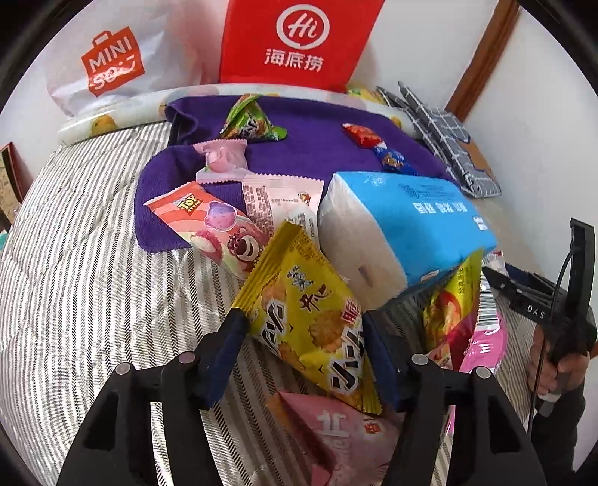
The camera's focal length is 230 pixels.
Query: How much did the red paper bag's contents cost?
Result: Can't tell from the photo.
Query: is the chip bag seen at (453, 300) nearer to camera compared to the purple towel seen at (317, 149)
Write 1 for yes and 0 for no.
Result: 1
Query: What's the 3D distance the chip bag seen at (453, 300) to the blue tissue pack seen at (403, 220) (mm)? Roughly is fine.
Result: ~56 millimeters
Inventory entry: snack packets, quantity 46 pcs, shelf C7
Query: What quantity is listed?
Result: The listed quantity is 46 pcs.
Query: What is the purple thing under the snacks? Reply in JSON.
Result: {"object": "towel"}
Query: Let me check the distance from the yellow cracker packet seen at (310, 320) to the point at (244, 449). [mm] Roughly is fine.
Result: ~79 millimeters
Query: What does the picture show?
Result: A black gripper holds a yellow snack packet over a striped cloth strewn with other packets, with a purple cloth and shopping bags behind, while a hand holds another black gripper at the right.
Query: which of the blue tissue pack seen at (403, 220) and the yellow cracker packet seen at (310, 320) does the camera see from farther away
Result: the blue tissue pack
